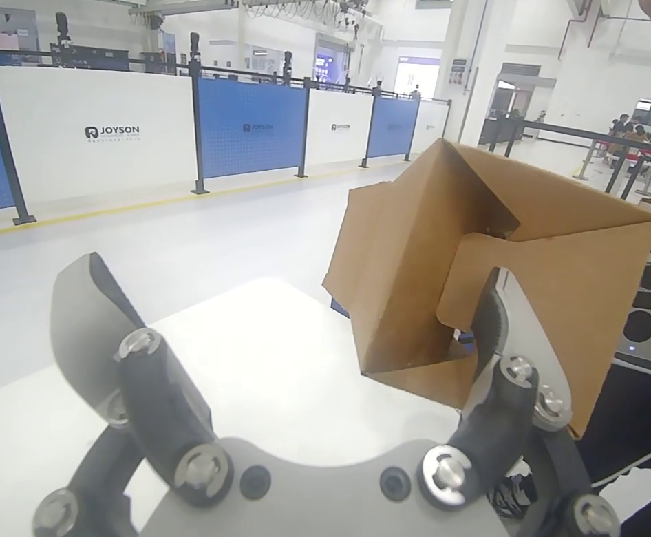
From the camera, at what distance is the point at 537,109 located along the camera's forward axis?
644.8 centimetres

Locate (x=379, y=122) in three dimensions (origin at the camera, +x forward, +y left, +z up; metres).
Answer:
(4.929, -0.829, 2.229)

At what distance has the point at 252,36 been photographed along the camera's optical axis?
19.374 feet

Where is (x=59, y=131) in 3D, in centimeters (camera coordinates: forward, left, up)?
(238.5, 203.5, 103.8)

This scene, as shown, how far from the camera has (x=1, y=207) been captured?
232.6 cm

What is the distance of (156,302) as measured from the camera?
180.4 cm

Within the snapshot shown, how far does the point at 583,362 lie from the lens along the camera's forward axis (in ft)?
0.367

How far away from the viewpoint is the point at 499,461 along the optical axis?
0.223 feet

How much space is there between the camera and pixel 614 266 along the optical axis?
10.8 cm

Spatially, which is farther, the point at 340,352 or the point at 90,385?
the point at 340,352

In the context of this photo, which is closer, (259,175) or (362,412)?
(362,412)

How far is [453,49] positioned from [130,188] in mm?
5416

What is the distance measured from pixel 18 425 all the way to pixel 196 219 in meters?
2.577

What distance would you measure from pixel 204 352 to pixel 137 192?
9.964 feet

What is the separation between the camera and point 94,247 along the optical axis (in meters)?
2.259

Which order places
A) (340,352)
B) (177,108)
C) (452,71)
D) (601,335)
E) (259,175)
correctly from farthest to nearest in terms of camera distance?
(452,71), (259,175), (177,108), (340,352), (601,335)

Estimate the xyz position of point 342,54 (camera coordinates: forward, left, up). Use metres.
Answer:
(6.205, -0.329, 4.190)

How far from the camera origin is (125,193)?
297.5 centimetres

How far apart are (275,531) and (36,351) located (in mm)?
1918

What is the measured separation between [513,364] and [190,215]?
10.205 ft

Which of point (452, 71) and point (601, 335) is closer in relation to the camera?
point (601, 335)

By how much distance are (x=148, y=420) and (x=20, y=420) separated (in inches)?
22.04

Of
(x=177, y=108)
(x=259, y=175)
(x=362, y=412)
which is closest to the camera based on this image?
(x=362, y=412)
